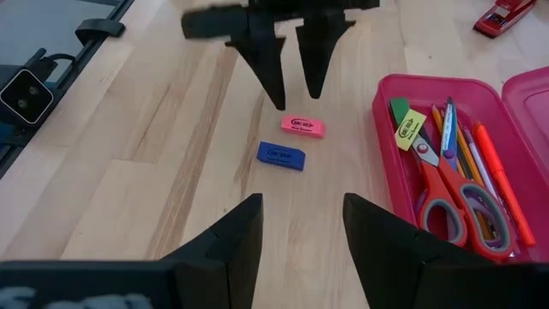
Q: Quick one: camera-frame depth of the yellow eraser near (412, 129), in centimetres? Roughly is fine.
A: 30
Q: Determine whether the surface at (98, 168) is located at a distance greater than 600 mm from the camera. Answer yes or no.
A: No.
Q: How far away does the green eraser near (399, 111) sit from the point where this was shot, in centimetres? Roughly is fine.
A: 32
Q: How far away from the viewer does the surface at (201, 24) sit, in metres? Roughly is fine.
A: 0.20
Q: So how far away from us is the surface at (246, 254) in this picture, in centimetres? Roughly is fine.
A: 7
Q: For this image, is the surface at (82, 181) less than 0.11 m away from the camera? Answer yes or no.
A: No.
